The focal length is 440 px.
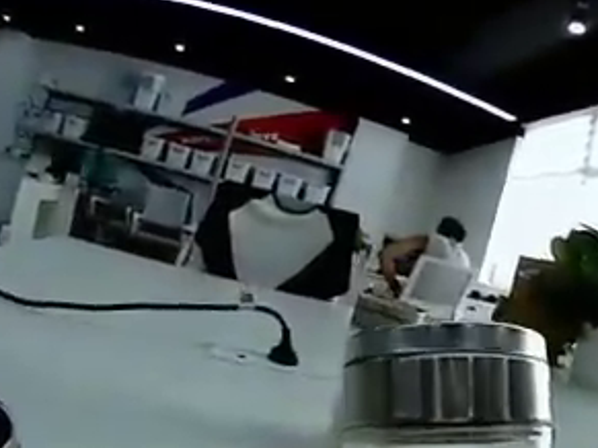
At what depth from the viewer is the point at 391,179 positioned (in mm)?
5258

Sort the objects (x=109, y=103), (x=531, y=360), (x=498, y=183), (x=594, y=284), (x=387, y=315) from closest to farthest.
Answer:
(x=531, y=360)
(x=387, y=315)
(x=594, y=284)
(x=498, y=183)
(x=109, y=103)

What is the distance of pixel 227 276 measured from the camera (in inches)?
46.45

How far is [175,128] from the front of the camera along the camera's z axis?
5.10 meters

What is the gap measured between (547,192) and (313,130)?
9.731 ft

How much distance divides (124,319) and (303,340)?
0.28 meters

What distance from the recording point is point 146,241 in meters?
4.21

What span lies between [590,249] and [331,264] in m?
0.66

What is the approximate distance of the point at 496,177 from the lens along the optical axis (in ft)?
13.97

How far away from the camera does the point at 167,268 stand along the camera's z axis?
97.6cm

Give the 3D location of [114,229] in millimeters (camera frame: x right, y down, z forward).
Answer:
(-1999, -3, 4297)

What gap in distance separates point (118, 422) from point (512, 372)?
0.28 metres

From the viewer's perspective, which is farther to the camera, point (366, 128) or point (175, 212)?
point (366, 128)

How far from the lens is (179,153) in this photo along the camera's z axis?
4989mm

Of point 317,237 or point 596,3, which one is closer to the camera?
point 317,237

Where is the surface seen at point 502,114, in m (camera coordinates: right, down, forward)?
(1.890, -1.118, 3.759)

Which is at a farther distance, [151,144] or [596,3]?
[151,144]

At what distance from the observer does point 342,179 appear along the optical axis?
16.970 feet

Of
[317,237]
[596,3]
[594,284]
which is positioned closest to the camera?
[594,284]

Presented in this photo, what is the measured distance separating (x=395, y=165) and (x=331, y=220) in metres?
4.27

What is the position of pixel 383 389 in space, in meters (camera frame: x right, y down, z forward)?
(0.016, 0.034, 0.083)

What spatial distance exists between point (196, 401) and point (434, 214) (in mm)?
5295

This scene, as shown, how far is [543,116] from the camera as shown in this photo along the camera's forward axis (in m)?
3.59
